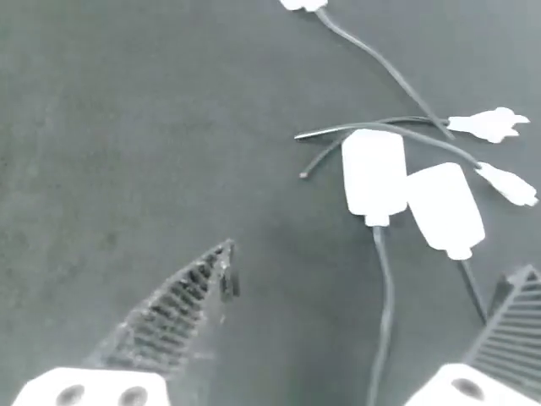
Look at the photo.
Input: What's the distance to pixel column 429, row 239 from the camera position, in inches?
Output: 9.1
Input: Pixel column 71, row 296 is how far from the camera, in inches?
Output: 6.8
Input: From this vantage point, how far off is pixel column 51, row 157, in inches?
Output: 7.4
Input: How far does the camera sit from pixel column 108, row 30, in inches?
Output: 8.4
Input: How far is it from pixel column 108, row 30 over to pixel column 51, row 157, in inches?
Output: 3.1
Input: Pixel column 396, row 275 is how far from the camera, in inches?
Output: 8.7
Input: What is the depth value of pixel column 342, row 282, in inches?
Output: 8.3
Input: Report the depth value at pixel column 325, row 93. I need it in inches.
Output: 9.6
